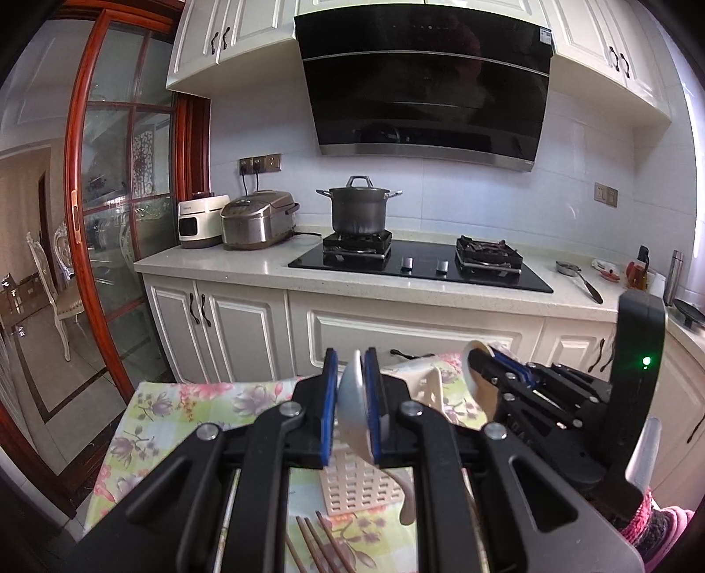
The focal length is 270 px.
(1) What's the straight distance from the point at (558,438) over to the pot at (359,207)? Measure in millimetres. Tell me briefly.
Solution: Estimated: 830 millimetres.
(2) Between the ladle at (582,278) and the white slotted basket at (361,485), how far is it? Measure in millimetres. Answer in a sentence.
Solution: The distance is about 941 millimetres.
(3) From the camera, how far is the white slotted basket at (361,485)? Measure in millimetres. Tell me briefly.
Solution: Close to 214 millimetres.
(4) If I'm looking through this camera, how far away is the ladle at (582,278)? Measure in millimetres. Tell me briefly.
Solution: Somewhere near 682 millimetres.
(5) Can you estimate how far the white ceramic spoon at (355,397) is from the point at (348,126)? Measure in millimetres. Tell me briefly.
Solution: approx 1083 millimetres
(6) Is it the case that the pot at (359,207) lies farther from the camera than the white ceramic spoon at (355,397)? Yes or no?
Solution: yes
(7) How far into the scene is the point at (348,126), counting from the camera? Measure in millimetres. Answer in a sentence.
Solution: It's 937 millimetres away.
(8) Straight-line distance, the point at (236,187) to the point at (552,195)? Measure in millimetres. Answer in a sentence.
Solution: It comes to 1596 millimetres.
